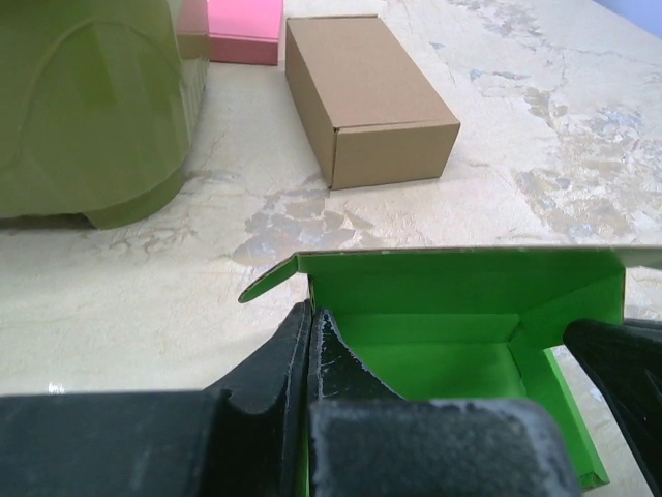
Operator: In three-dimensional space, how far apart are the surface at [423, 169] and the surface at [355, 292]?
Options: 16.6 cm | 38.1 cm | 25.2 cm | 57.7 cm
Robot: 16.6 cm
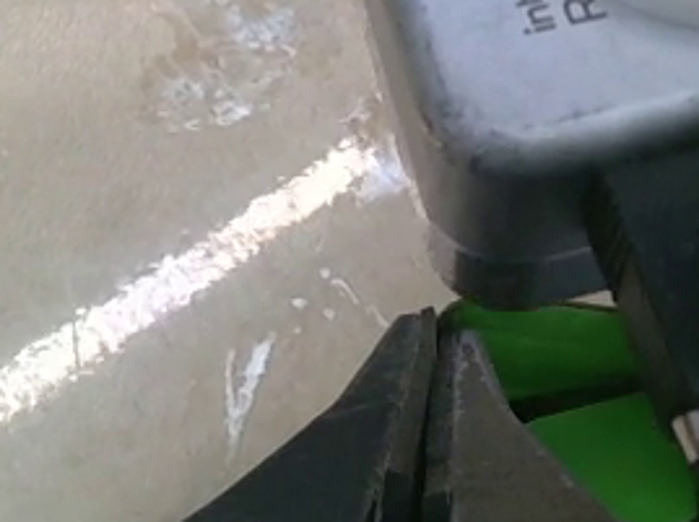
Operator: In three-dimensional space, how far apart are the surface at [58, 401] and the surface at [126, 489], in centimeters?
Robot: 2.4 cm
